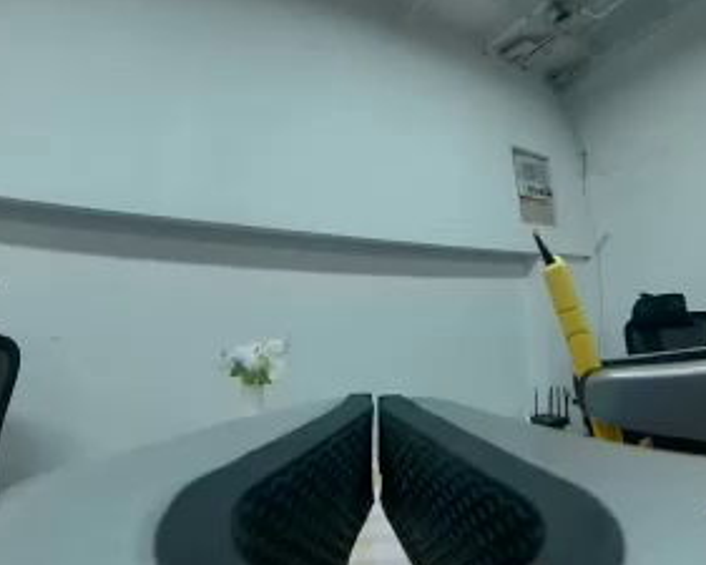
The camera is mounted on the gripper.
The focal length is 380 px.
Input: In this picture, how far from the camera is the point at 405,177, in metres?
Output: Maybe 1.956 m.
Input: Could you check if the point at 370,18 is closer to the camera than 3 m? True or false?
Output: True.
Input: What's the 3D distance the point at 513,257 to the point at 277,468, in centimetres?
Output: Roughly 258.2 cm.
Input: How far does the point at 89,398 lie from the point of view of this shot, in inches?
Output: The camera is 53.1 in from the point at 89,398.
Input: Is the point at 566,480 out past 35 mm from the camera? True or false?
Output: True.
